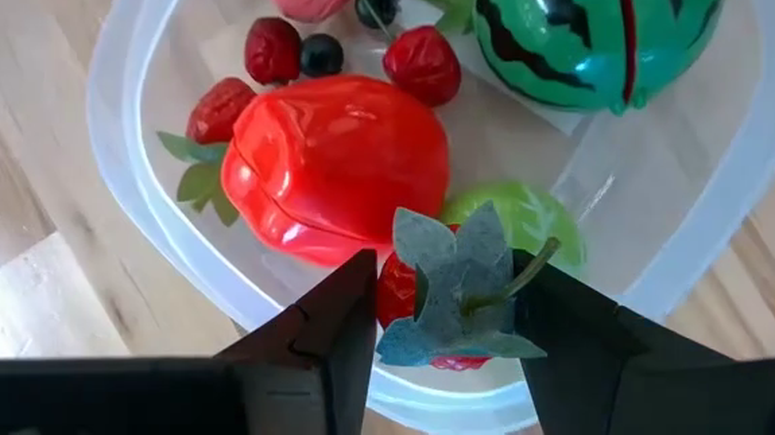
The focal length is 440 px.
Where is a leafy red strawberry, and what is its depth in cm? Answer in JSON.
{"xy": [223, 104], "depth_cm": 13.5}
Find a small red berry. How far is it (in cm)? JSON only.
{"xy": [421, 59], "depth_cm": 13.5}
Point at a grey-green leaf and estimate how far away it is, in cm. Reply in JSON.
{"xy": [198, 181], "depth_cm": 17.4}
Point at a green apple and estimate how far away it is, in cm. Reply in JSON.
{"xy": [537, 220], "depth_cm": 12.1}
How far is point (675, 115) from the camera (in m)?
0.160
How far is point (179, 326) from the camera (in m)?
0.176
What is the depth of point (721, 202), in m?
0.159
